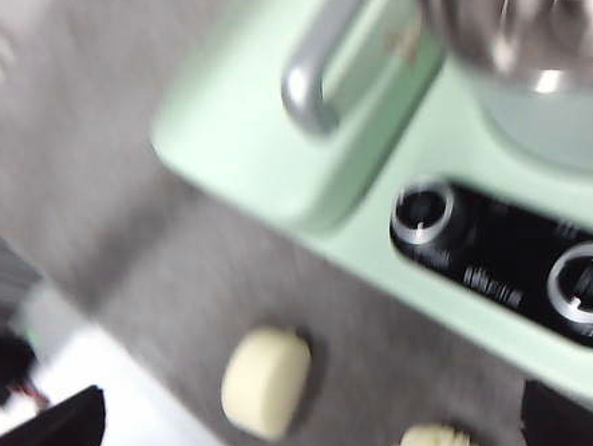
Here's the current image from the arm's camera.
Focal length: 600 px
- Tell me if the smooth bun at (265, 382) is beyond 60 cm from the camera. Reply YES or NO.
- NO
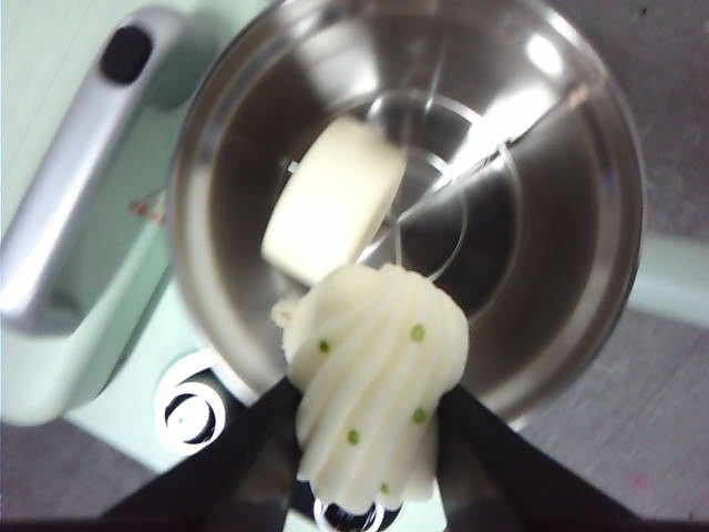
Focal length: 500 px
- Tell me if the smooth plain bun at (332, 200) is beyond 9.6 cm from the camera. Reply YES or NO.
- YES
